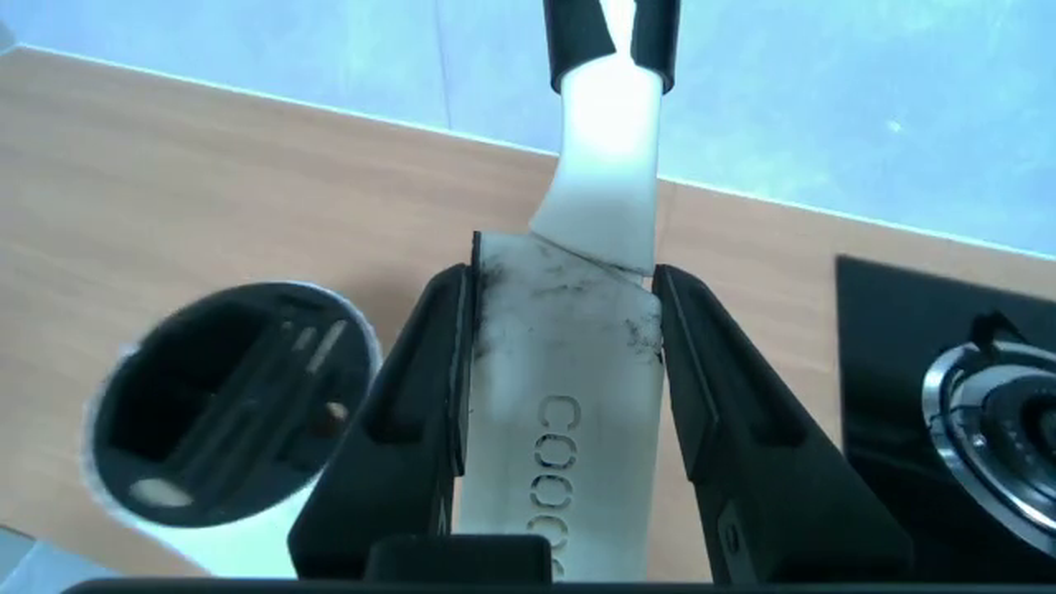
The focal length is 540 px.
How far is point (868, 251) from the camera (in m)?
0.64
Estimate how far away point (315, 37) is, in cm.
68.1
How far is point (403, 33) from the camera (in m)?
0.64
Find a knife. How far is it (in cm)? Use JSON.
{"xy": [568, 380], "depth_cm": 13.6}
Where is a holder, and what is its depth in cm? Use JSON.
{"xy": [225, 419], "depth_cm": 29.2}
